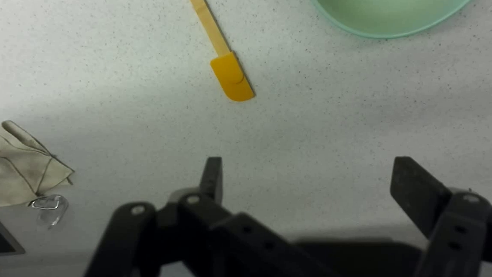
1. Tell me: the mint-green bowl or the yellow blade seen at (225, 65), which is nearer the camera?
Of the mint-green bowl and the yellow blade seen at (225, 65), the one in front from the camera's view is the mint-green bowl.
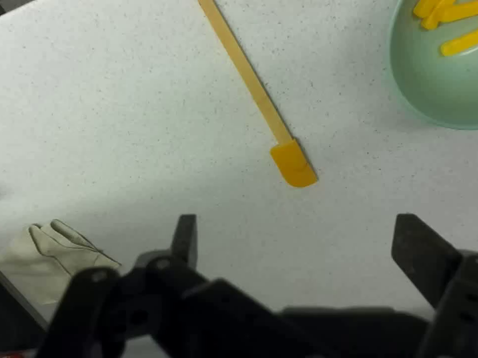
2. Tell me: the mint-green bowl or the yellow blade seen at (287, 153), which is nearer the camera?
Of the mint-green bowl and the yellow blade seen at (287, 153), the one in front from the camera's view is the mint-green bowl.
